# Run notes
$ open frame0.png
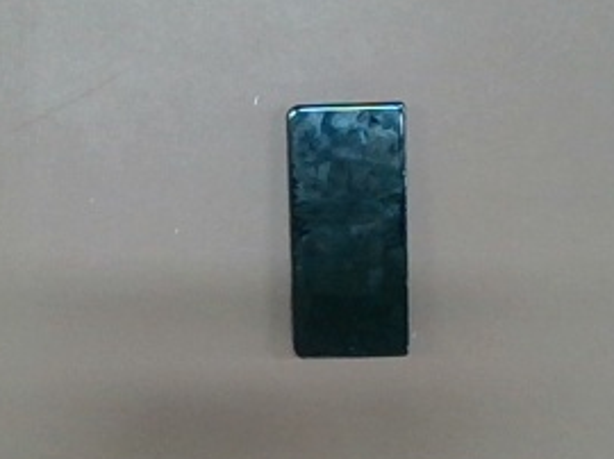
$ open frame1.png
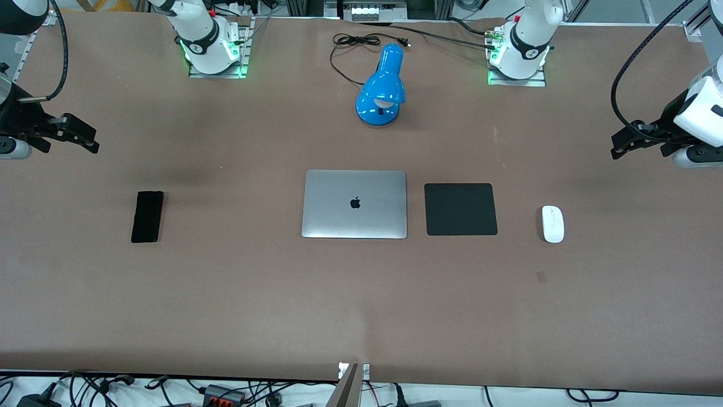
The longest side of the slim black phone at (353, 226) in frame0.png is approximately 15 centimetres.
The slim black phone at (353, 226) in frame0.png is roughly 7 centimetres across.
